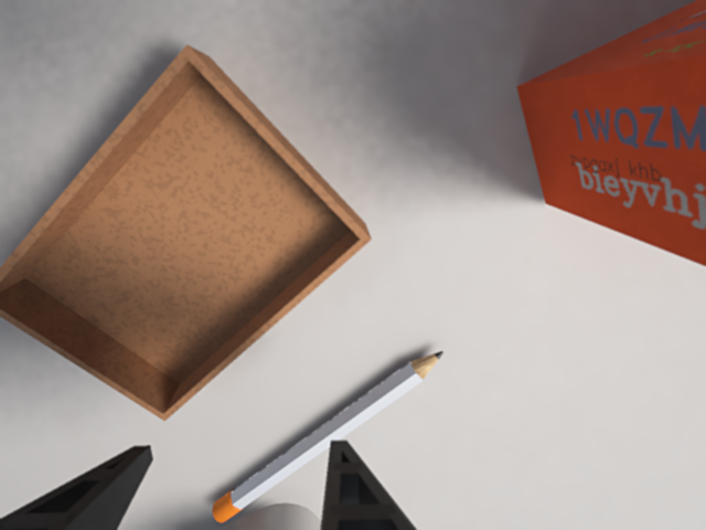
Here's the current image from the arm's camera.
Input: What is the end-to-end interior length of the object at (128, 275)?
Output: 0.09 metres
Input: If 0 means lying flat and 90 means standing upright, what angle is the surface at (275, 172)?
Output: 0°
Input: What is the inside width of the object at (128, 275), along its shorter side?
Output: 0.06 metres
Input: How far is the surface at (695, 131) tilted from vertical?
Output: 0°
